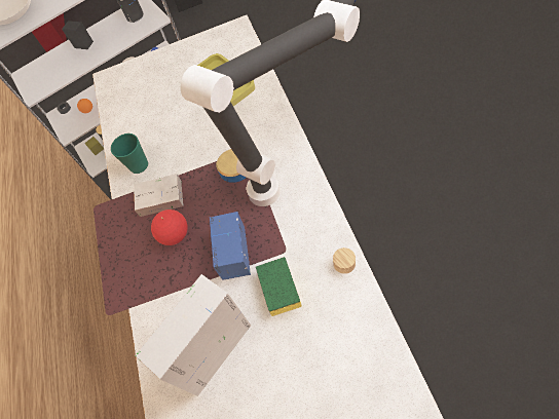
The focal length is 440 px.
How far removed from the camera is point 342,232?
3.252ft

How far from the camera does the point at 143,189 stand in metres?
1.086

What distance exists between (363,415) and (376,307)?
0.665 feet

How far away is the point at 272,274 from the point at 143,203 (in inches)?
14.98

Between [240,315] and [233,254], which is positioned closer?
[240,315]

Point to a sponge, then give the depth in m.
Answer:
(277, 287), 0.906 m

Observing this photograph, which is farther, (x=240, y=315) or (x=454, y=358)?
(x=454, y=358)

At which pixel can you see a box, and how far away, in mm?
[229, 245], 927 mm

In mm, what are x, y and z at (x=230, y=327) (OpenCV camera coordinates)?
(-92, 222, 824)

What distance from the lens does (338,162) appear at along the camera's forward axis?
1877 millimetres

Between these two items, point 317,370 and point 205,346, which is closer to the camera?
point 205,346

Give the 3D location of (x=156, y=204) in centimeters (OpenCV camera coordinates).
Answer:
(-29.9, -1.0, 105.8)

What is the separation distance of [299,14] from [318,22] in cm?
173.9

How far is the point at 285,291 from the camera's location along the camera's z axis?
2.951ft

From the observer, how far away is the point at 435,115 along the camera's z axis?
192.5cm

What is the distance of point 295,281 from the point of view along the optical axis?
37.35 inches

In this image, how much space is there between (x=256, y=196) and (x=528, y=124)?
1345 millimetres

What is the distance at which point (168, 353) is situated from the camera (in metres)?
0.702

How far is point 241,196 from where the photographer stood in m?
1.075
